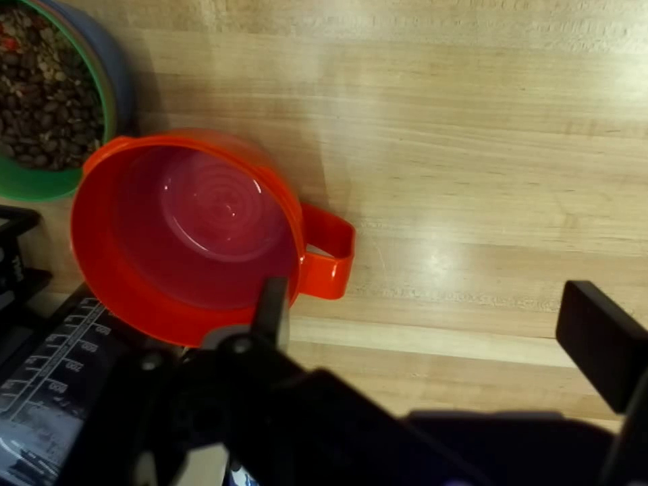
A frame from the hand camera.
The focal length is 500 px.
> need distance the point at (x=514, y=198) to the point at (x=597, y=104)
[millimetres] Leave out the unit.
74
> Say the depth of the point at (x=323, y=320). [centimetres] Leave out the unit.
40
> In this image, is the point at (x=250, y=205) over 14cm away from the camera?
yes
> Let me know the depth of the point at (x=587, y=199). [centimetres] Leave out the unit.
32
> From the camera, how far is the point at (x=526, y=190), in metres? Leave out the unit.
0.33
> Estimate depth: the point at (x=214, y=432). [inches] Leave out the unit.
4
